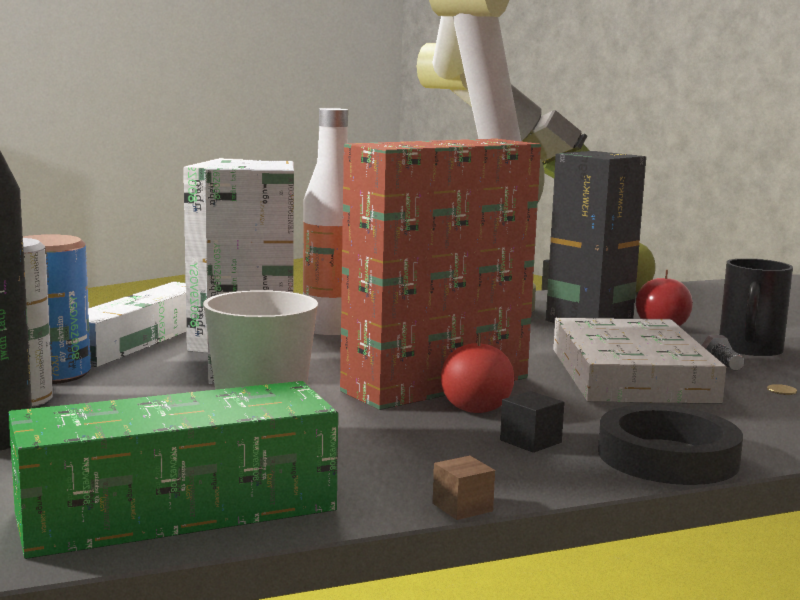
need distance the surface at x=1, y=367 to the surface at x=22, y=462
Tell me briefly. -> Roughly 0.183 m.
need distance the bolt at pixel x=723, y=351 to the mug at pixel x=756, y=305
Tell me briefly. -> Roughly 0.058 m.
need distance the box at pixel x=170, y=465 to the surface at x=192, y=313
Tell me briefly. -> Roughly 0.405 m.
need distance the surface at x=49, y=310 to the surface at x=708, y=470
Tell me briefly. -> Roughly 0.551 m.
